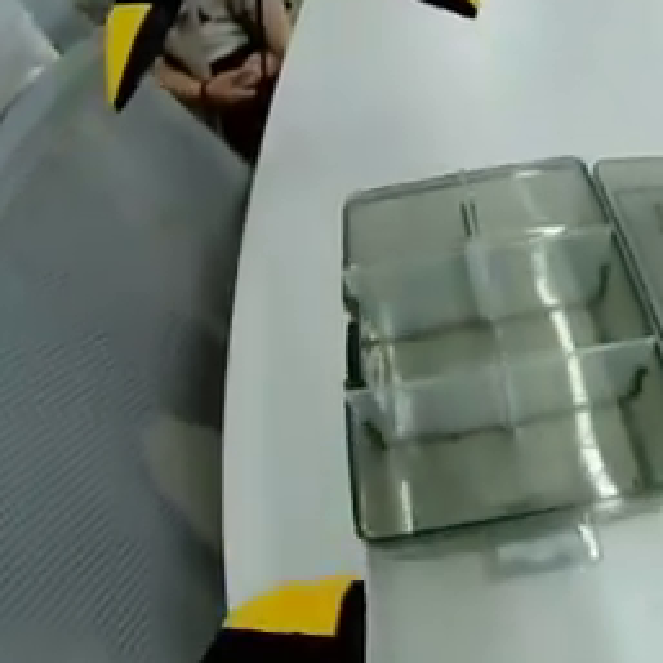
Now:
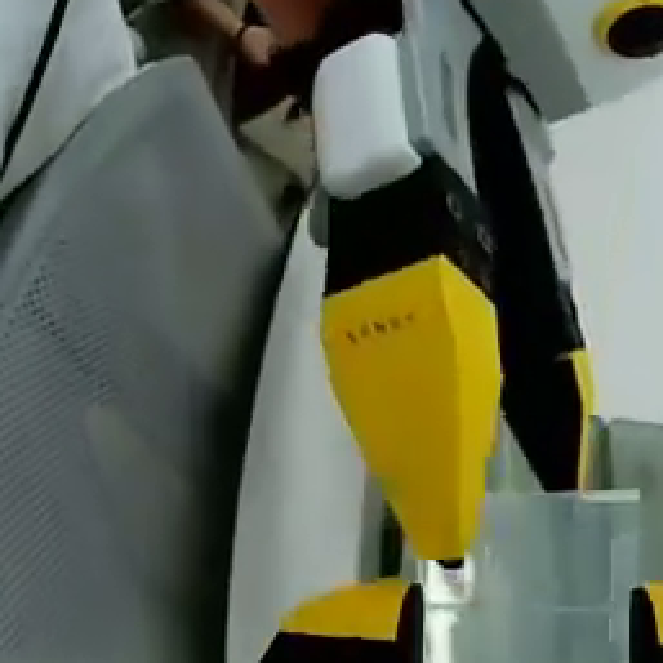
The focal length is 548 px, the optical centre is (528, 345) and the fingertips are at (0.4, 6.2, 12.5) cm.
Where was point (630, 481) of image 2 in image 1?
[651, 222]
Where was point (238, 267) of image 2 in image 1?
[214, 210]
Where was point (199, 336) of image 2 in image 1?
[175, 272]
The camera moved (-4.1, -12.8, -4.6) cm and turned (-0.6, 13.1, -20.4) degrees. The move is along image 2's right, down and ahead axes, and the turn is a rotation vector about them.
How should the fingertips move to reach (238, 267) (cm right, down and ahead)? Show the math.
Same point in image 1: (214, 210)
Lens distortion: too large to triangulate
Depth by eye ≈ 29.2 cm
Right of the camera ≈ -17.3 cm
Down from the camera ≈ -4.7 cm
Offset = (right, down, depth) - fingertips = (-17.3, -4.7, 29.2) - (0.4, 6.2, 12.5) = (-17.7, -10.9, 16.7) cm
Between the fingers? no
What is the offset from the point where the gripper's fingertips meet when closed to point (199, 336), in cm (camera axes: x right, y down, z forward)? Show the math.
Same point in image 1: (175, 272)
Lens distortion: too large to triangulate
Depth by eye ≈ 26.6 cm
Right of the camera ≈ -18.3 cm
Down from the camera ≈ -0.5 cm
Offset = (right, down, depth) - fingertips = (-18.3, -0.5, 26.6) - (0.4, 6.2, 12.5) = (-18.7, -6.7, 14.1) cm
Between the fingers? no
